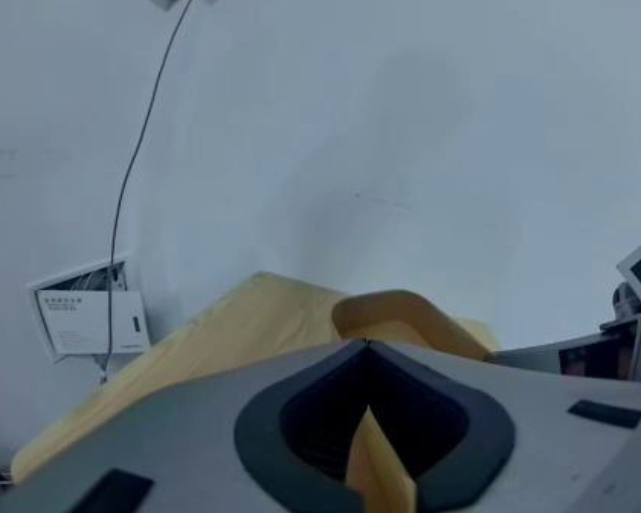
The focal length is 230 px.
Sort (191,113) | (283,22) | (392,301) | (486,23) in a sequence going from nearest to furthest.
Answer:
(392,301), (486,23), (283,22), (191,113)

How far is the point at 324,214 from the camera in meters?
0.533

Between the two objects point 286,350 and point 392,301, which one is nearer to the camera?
point 392,301

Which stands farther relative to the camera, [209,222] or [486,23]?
[209,222]

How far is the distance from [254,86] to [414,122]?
0.408 m

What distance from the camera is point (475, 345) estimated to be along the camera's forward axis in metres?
0.168

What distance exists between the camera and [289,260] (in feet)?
1.952

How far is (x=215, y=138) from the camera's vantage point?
0.558m

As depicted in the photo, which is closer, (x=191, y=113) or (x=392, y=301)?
(x=392, y=301)

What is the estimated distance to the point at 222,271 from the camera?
670 mm

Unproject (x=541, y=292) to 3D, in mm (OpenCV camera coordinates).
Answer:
(553, 115, 429)

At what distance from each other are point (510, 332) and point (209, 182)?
35.77 inches

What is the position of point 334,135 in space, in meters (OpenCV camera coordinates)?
(0.025, -0.270, 0.473)

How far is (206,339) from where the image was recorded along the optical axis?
36.6 centimetres

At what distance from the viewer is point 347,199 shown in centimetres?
50.8

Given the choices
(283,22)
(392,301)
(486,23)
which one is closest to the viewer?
(392,301)

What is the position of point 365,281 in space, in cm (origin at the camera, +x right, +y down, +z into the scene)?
(10.7, 6.3, 55.4)

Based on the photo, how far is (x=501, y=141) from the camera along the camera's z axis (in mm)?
365

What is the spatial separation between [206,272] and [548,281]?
3.118 feet

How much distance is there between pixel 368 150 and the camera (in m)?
0.461

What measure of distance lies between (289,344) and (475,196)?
480 mm

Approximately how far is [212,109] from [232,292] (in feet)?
1.557

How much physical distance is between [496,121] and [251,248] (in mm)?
677
